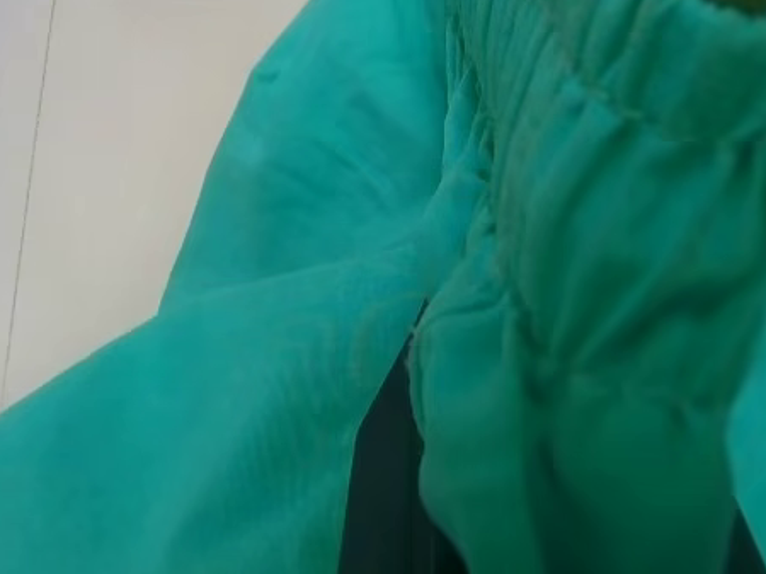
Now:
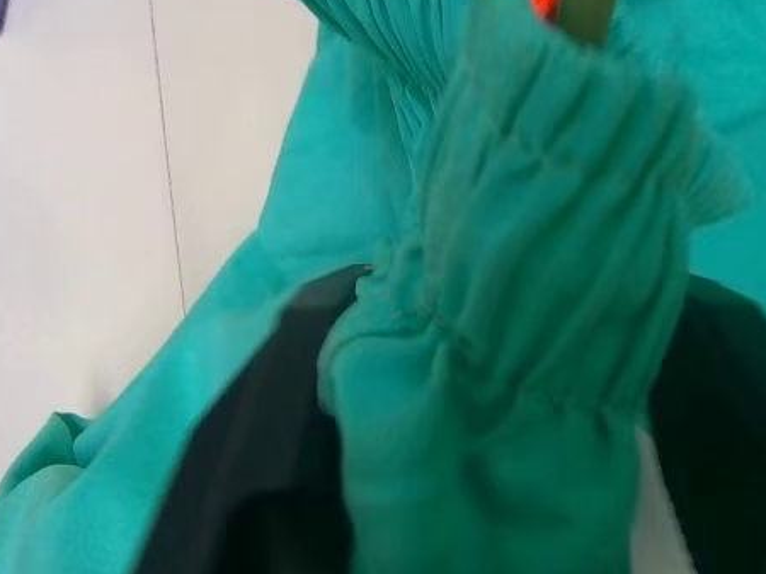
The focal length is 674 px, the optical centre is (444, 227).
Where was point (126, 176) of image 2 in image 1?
out of view
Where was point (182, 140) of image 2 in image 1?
[46, 212]
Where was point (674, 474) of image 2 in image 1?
on the gripper
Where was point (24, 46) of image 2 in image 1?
out of view
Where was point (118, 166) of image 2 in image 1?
out of view
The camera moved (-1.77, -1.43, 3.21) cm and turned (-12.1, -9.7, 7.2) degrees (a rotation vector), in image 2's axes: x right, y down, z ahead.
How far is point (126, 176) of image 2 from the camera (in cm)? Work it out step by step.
Match in image 1: out of view, so can't triangulate
Depth: about 27.1 cm
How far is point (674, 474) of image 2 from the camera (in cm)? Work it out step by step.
Match in image 1: it moves with the camera, so can't triangulate
Depth: about 7.2 cm
